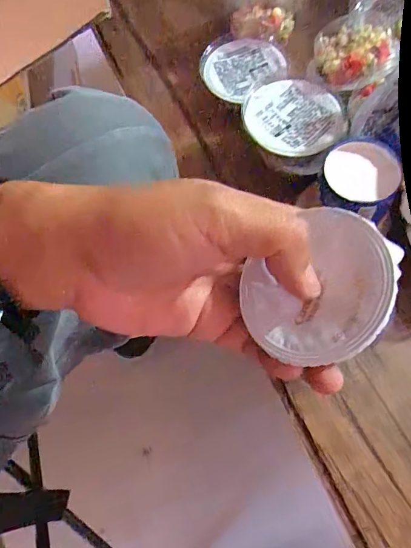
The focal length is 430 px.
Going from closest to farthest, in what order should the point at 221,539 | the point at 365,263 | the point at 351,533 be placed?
1. the point at 365,263
2. the point at 351,533
3. the point at 221,539

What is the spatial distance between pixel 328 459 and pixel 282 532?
1.430ft

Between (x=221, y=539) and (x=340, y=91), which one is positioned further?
(x=221, y=539)

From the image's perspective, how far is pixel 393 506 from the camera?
0.253m

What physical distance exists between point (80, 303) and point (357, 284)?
0.125 metres

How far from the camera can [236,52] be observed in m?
0.368

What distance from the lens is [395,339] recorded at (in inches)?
11.35

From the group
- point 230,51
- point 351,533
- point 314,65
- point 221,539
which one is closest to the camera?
point 351,533

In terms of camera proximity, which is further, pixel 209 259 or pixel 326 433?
pixel 326 433

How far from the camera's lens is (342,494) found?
0.258m

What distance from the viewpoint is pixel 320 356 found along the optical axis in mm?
178

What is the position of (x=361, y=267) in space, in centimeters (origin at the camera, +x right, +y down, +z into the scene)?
(6.6, -0.3, 18.0)

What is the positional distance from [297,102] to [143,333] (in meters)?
0.216

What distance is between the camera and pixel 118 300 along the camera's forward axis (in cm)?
20.1

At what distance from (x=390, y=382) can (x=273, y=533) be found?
452 mm

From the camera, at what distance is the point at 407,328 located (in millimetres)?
288

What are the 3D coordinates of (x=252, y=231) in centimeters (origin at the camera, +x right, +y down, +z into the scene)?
(1.8, -1.6, 16.4)

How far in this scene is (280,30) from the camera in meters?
0.365

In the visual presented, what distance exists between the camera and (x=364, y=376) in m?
0.285

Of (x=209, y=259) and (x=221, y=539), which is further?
(x=221, y=539)

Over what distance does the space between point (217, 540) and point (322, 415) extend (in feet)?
1.488

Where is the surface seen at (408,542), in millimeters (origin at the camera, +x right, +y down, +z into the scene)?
(116, 154, 244)
